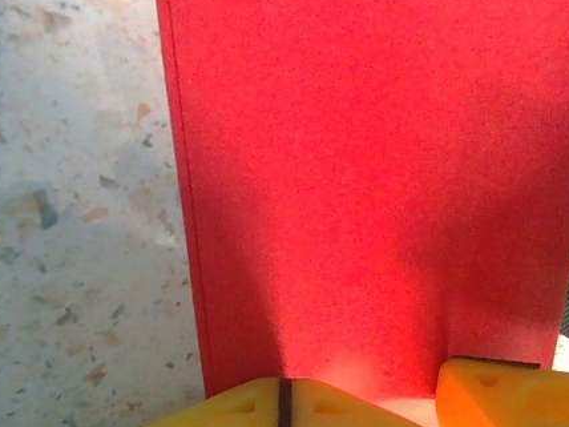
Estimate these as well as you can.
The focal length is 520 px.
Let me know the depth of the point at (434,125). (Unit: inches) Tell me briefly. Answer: I'd estimate 3.8 in.
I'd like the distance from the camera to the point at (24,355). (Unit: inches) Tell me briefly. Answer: Depth: 2.5 in.
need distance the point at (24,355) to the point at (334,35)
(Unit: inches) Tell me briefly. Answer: I get 2.4 in.
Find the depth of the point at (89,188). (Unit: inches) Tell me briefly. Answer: Around 2.5 in.
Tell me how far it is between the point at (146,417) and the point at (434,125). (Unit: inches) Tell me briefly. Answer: It comes to 2.7 in.
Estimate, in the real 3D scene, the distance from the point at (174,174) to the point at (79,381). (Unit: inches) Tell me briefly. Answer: The distance is about 1.2 in.
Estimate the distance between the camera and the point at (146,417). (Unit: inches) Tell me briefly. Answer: Roughly 3.1 in.
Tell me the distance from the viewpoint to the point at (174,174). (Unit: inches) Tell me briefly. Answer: Roughly 2.7 in from the viewpoint.
